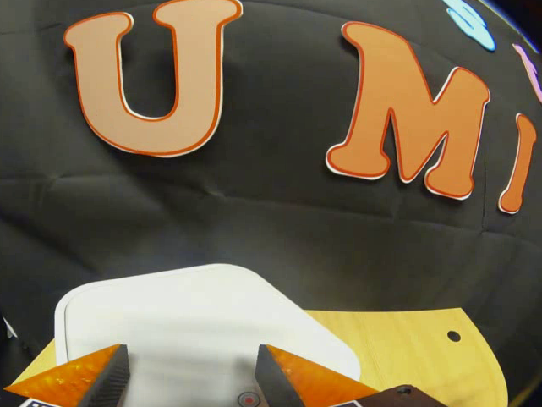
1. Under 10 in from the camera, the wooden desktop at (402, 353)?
no
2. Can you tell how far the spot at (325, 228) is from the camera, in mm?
It's roughly 526 mm from the lens.
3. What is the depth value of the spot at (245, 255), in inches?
Its depth is about 21.5 in.
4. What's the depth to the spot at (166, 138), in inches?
It's 16.2 in away.
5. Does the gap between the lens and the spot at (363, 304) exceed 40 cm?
yes
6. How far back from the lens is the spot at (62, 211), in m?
That's 0.442 m.
